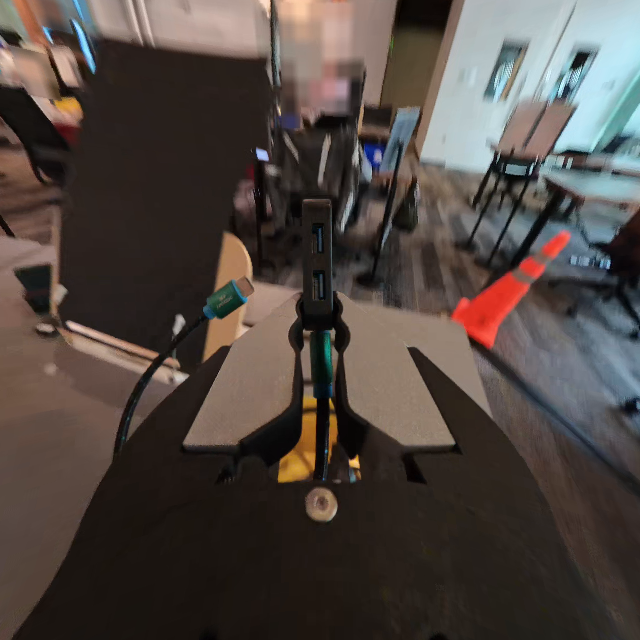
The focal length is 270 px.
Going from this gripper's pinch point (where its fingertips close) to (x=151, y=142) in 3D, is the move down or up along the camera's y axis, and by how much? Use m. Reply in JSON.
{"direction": "up", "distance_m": 0.240}

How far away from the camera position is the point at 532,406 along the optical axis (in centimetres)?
137.7

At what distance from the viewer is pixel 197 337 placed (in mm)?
392

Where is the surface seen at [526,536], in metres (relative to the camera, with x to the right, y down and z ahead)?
(0.038, 0.040, 0.049)

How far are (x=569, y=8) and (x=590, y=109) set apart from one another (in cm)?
152.9

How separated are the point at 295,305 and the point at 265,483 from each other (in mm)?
77

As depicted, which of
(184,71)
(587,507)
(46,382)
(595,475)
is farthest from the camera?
(595,475)

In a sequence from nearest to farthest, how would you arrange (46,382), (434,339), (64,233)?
(64,233)
(46,382)
(434,339)

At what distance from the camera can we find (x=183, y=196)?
376 mm

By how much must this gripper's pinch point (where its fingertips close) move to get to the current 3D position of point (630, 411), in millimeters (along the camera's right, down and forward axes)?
(1626, 492, 1254)

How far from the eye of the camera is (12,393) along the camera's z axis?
1.483 feet

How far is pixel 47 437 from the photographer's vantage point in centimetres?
40.5

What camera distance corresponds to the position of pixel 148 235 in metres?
0.392

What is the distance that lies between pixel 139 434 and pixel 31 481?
0.492m

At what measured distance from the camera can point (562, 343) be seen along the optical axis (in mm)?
1766

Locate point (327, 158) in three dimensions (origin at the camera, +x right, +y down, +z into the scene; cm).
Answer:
(4.6, -95.7, 159.0)

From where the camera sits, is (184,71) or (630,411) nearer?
(184,71)

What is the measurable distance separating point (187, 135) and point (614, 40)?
24.400 feet

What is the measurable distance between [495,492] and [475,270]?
2822 millimetres

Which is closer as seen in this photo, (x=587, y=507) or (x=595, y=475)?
(x=587, y=507)

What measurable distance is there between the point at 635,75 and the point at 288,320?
7756 mm

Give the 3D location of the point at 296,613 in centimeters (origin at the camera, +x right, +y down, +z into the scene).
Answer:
(-0.3, 4.2, 3.8)

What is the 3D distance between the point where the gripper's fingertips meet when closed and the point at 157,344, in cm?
35.8

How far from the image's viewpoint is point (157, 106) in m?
0.383

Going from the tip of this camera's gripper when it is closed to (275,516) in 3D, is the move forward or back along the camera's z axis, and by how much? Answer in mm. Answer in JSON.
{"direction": "back", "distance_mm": 105}

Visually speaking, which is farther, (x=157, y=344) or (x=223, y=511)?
(x=157, y=344)

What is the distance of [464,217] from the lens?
11.451 feet
